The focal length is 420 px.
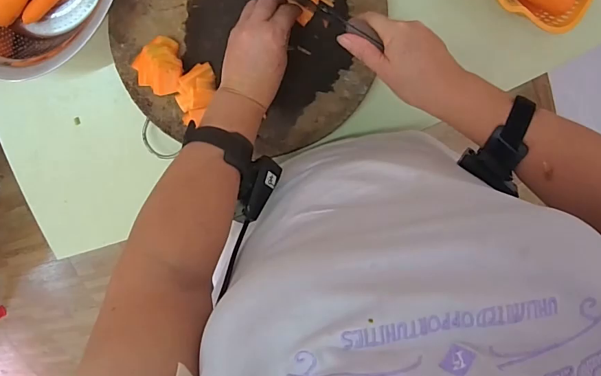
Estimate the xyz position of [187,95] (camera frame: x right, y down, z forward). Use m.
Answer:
(-0.133, -0.106, 0.471)

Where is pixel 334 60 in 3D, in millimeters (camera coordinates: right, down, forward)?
(42, -151, 487)

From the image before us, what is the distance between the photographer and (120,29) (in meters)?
0.453

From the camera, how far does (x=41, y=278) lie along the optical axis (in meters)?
1.344

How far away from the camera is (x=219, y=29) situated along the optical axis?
47.2cm

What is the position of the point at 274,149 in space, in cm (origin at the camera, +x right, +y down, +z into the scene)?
(-3.2, -4.7, 51.7)

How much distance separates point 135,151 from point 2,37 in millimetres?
252

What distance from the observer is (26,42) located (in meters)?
0.458

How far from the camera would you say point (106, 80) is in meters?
0.513

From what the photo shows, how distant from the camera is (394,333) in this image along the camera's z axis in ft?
0.626

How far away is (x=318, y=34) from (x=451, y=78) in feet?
0.593

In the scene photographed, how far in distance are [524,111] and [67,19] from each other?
557mm

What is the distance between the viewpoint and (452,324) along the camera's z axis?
7.62 inches

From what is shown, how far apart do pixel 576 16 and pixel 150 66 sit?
0.559 m

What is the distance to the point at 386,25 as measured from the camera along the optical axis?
0.378 metres

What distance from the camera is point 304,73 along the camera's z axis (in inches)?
19.28

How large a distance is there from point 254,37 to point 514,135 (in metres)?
0.267
